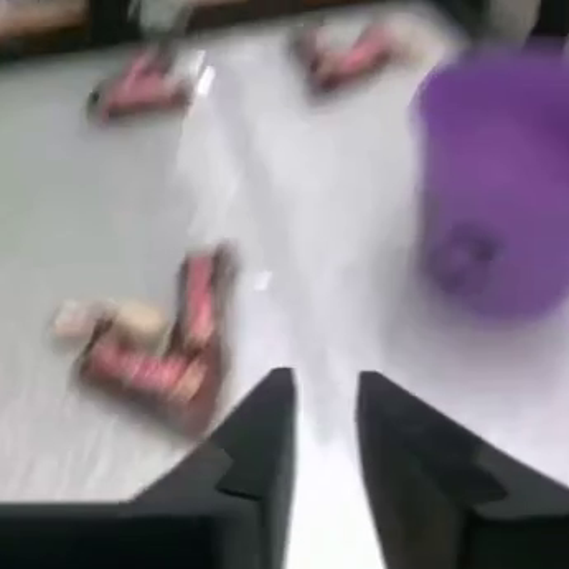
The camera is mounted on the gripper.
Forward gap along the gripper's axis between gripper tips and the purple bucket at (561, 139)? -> Approximately 277 mm.
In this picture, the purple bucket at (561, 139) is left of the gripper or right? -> Right.
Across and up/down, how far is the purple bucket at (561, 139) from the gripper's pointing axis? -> 178 mm to the right and 31 mm up.
